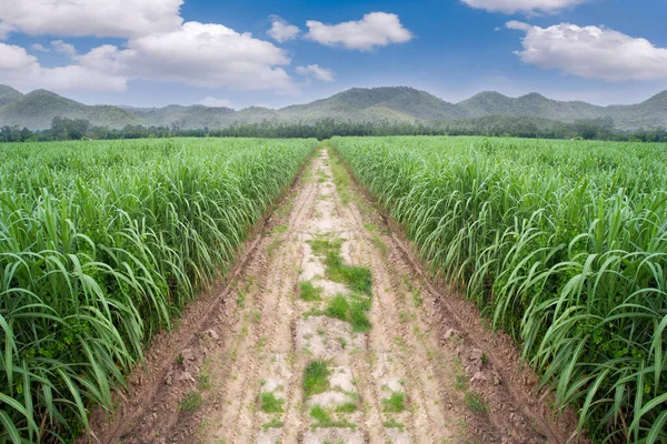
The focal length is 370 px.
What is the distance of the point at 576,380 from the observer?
263 cm

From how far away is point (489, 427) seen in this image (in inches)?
121

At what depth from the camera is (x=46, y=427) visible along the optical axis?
2477mm

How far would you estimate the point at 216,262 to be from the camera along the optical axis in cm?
508

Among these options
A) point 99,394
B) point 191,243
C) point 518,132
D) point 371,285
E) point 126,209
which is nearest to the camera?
point 99,394

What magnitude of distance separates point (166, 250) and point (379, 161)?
300 inches

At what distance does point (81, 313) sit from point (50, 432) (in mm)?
750

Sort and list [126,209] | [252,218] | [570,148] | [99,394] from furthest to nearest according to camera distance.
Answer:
[570,148], [252,218], [126,209], [99,394]

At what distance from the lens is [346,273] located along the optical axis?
6125mm

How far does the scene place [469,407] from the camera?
10.8 feet

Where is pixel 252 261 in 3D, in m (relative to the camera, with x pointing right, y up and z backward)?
(-1.38, -0.67, -6.28)

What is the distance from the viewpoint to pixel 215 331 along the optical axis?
4.27 m

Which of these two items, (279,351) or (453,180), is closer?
(279,351)

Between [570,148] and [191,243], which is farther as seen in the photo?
[570,148]

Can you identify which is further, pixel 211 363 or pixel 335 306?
pixel 335 306

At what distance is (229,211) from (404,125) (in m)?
75.0

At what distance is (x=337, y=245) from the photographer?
7.31 metres

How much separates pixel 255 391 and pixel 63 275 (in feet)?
6.61

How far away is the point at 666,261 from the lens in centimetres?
245

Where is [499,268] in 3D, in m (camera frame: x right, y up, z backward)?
(1.81, -0.50, -4.01)

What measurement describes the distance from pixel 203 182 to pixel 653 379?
5.01 meters

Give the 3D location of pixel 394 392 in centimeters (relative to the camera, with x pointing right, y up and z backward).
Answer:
(60, -169, -365)

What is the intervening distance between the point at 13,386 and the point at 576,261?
12.9 ft
